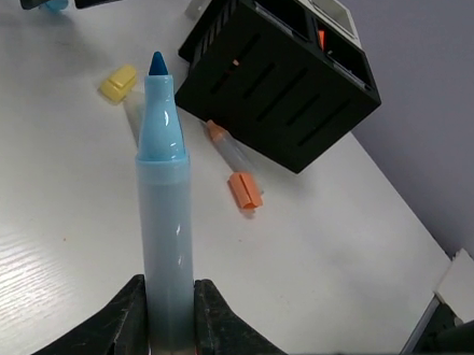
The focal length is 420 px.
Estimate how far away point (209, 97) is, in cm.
45.3
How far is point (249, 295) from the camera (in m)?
0.377
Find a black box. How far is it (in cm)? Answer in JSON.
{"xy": [283, 72], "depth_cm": 42.2}
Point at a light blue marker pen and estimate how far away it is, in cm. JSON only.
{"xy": [165, 212], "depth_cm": 10.9}
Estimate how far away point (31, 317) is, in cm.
26.2
